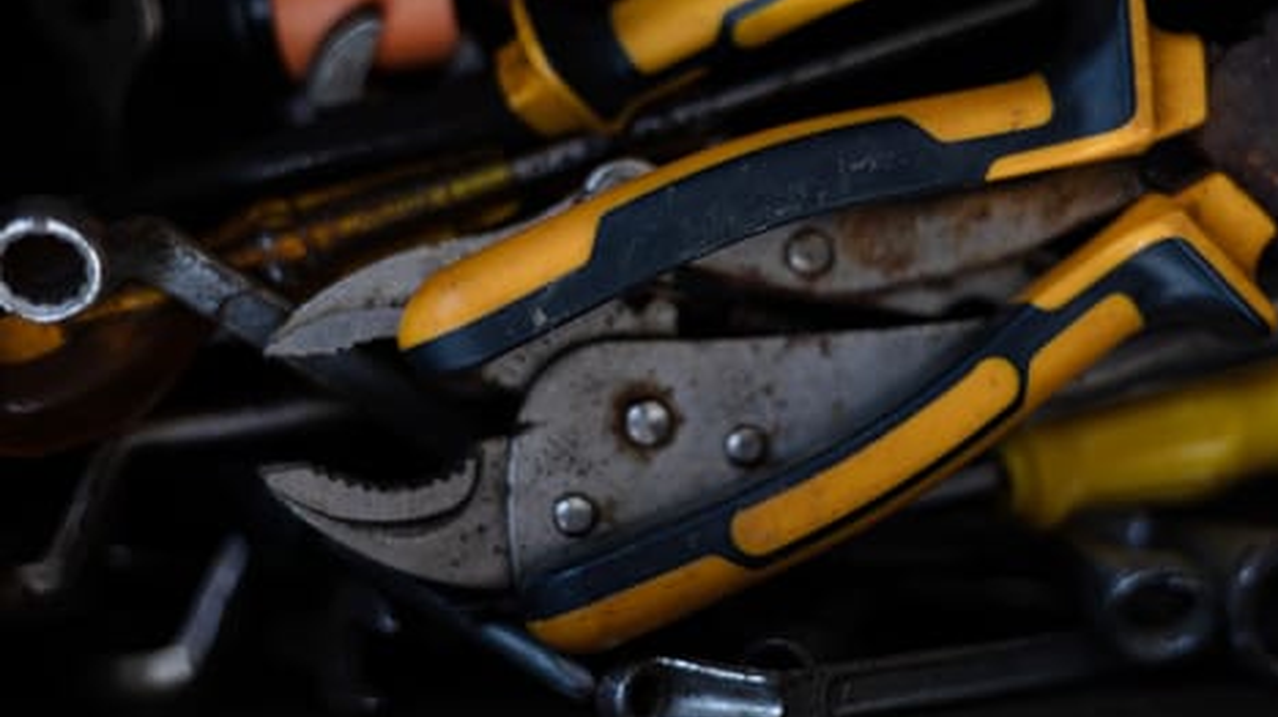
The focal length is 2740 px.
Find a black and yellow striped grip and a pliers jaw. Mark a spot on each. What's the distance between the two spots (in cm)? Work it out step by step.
Black and yellow striped grip: pixel (822, 179), depth ≈ 40.6 cm
Pliers jaw: pixel (411, 518), depth ≈ 41.2 cm
Difference in the image plane ≈ 8.0 cm
Depth difference = 41.2 − 40.6 = 0.6 cm
Total distance = √(difference in the image plane² + depth difference²) = √(8.0² + 0.6²) = 8.0 cm
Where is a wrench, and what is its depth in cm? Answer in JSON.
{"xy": [833, 688], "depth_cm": 41.2}
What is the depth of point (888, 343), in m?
0.420
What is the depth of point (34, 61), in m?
0.485
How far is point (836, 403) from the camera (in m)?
0.420
